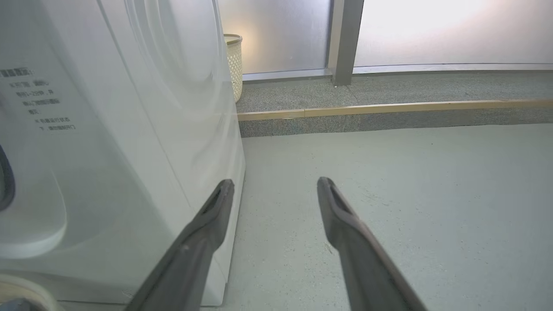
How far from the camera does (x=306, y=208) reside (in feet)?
2.08

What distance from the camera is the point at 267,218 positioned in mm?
611

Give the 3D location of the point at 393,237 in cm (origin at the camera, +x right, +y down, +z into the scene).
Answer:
(31.0, 21.9, 55.0)

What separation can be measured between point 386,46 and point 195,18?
1.01m

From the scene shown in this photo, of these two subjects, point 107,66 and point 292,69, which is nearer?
point 107,66

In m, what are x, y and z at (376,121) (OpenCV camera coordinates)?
(0.437, -0.140, 0.910)

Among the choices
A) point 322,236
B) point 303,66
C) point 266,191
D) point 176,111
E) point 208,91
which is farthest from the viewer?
point 303,66

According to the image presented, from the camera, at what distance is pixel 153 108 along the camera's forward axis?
0.21 metres

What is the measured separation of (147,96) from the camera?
20.4 centimetres

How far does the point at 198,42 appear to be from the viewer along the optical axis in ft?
1.13

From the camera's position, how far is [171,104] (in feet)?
0.83

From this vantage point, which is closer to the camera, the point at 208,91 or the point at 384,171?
the point at 208,91

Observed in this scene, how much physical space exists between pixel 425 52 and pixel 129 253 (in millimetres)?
1384

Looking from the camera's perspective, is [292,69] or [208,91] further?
[292,69]

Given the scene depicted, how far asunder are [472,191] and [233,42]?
941 mm

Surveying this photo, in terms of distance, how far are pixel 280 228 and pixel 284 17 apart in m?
0.90

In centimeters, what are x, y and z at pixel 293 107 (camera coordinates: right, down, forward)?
(7.8, -19.4, 89.0)

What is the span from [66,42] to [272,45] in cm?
101.6

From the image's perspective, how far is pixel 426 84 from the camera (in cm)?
101.5

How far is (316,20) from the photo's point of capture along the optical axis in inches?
38.08

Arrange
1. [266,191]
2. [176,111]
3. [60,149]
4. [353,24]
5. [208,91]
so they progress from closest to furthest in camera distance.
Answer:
[60,149] < [176,111] < [208,91] < [266,191] < [353,24]

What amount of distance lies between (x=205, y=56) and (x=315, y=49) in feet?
2.68

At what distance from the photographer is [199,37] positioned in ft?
1.15
